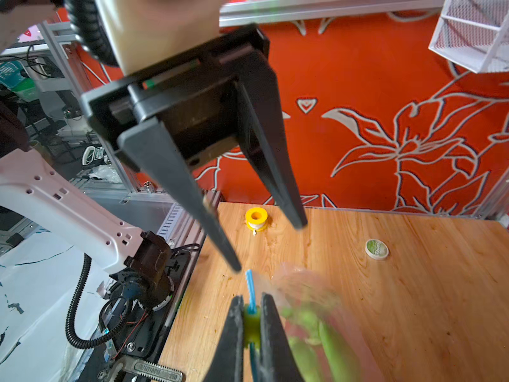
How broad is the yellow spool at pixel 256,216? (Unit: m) 0.061m
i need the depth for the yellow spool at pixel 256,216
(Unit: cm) 57.8cm
